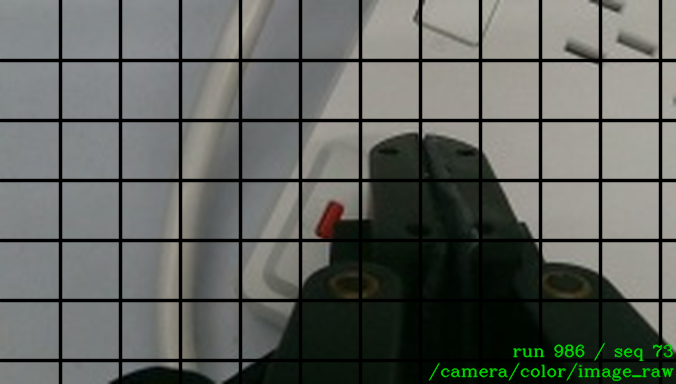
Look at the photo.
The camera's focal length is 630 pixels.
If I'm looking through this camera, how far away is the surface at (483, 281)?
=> Close to 0.076 m.
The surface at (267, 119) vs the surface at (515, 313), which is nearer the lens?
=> The surface at (515, 313) is nearer the lens.
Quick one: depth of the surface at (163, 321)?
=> 0.123 m, roughly.
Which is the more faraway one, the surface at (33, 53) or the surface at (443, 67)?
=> The surface at (33, 53) is farther.
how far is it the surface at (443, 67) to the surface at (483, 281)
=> 0.054 m
